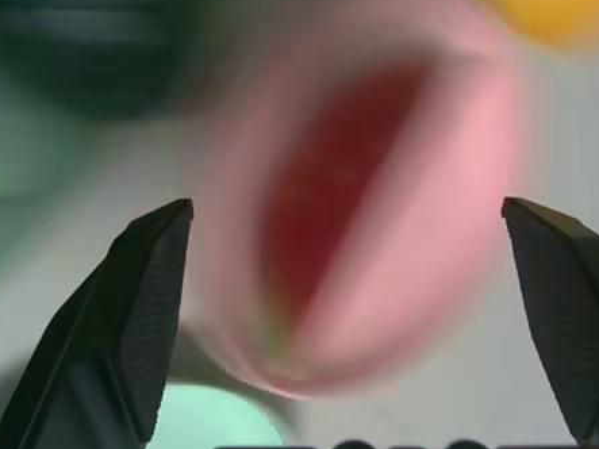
From the viewpoint of this shot, is the point at (29,245) under 0.4 m away?
yes

Which is the more distant of the point at (528,211) and the point at (4,175)?
the point at (4,175)

What's the distance from my viewpoint to the point at (61,446)?
about 0.077 m

